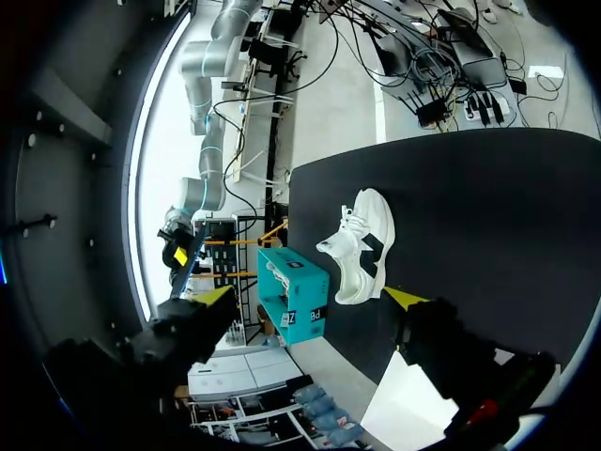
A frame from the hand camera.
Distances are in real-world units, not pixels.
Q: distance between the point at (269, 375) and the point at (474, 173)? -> about 3.48 m
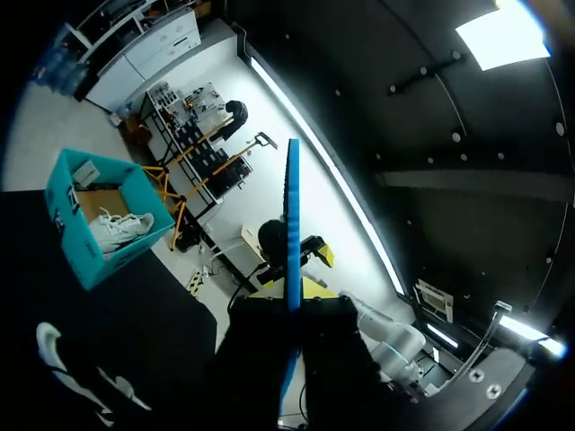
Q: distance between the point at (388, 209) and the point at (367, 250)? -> about 0.99 m
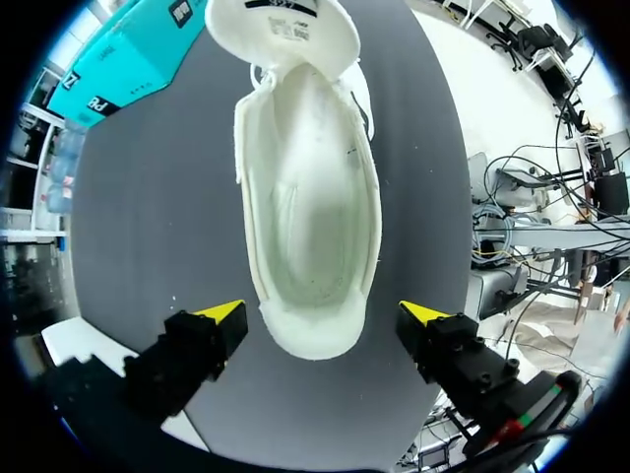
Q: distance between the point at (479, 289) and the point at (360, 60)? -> about 0.91 m
